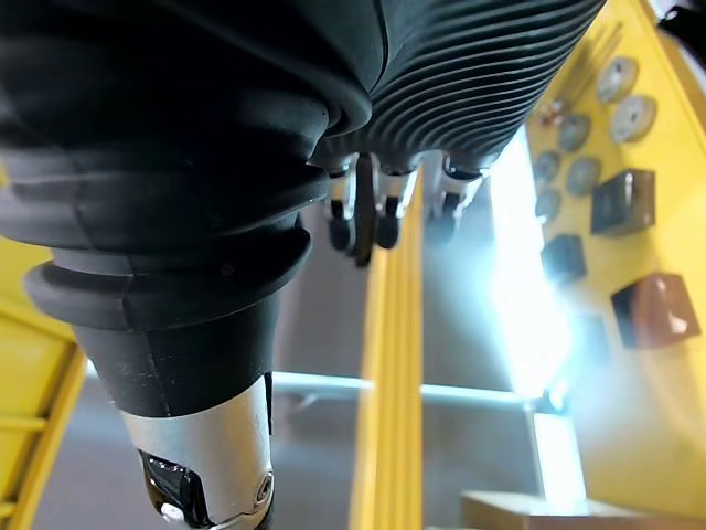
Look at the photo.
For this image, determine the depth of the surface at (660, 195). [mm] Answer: Approximately 539 mm
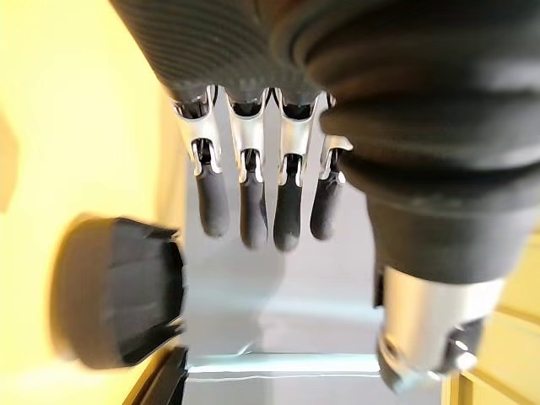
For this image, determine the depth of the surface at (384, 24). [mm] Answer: Approximately 45 mm
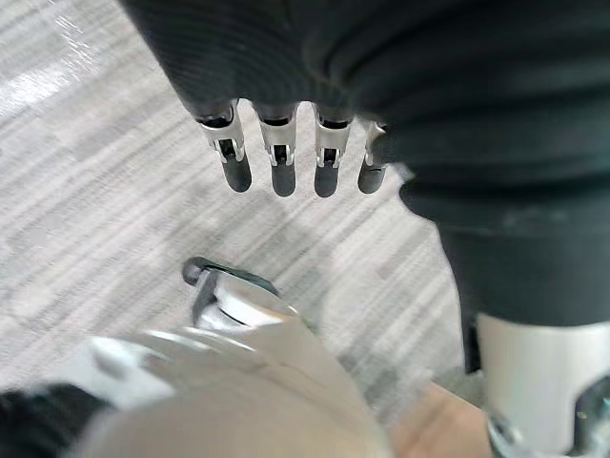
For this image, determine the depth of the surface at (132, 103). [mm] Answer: Approximately 515 mm
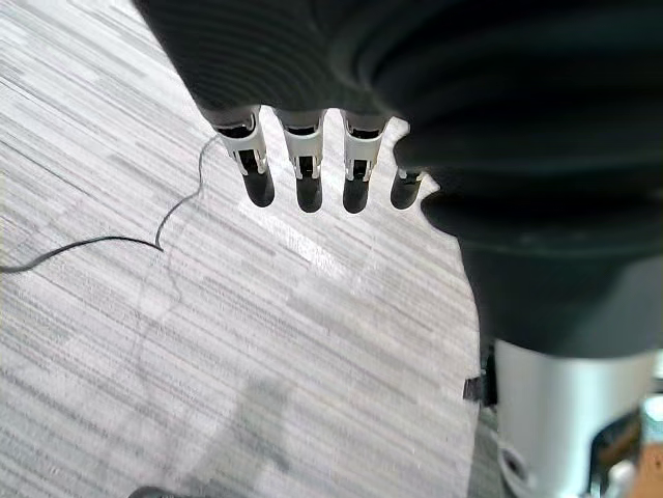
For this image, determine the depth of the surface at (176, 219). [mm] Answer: Approximately 662 mm
